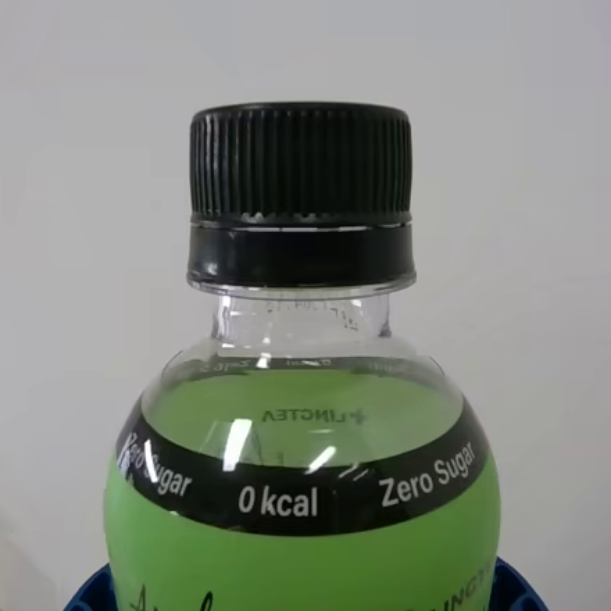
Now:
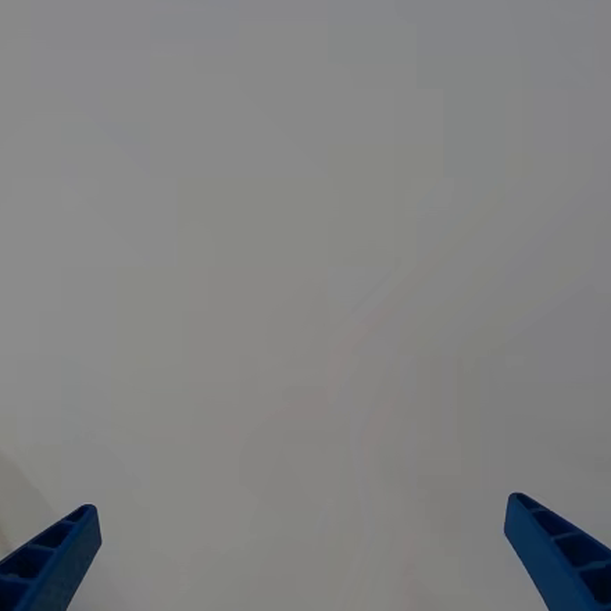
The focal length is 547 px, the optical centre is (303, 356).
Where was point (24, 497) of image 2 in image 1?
[7, 551]
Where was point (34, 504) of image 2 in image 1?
[16, 557]
